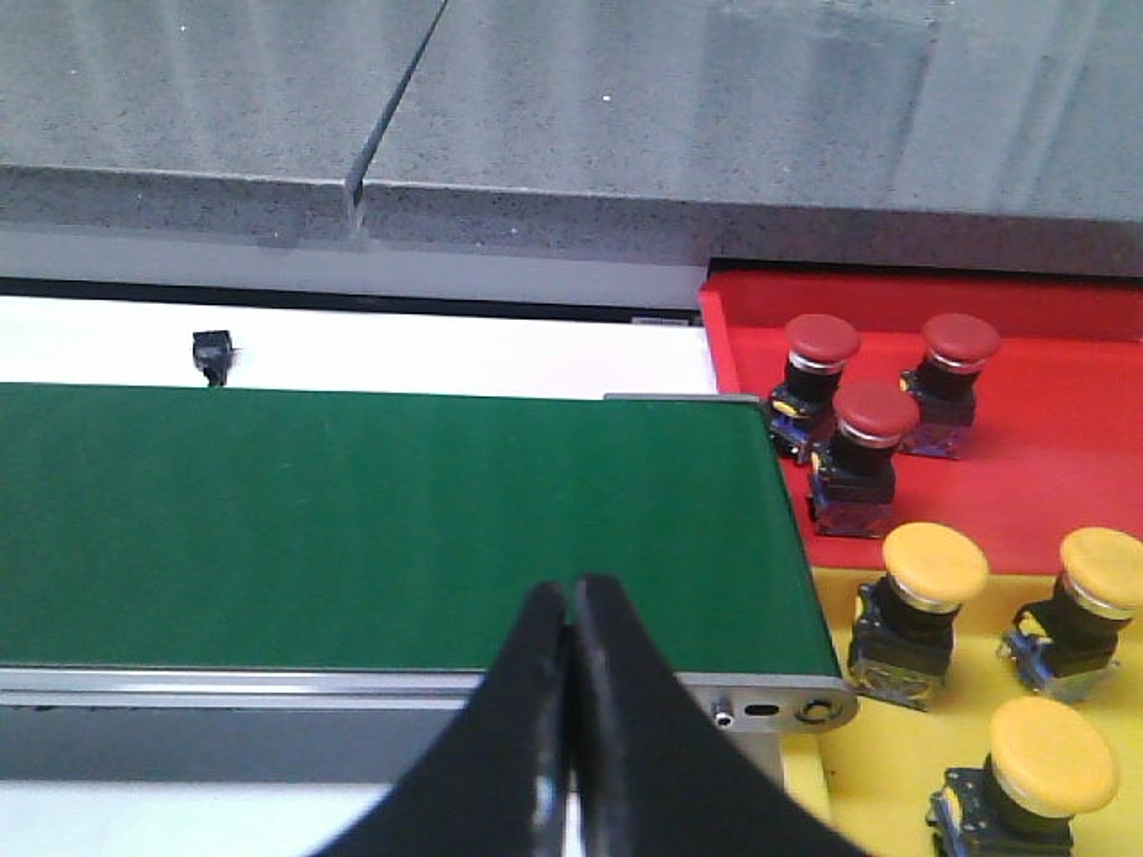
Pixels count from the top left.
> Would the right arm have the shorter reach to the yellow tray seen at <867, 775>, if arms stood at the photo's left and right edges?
yes
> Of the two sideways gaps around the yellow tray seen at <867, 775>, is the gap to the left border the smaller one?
no
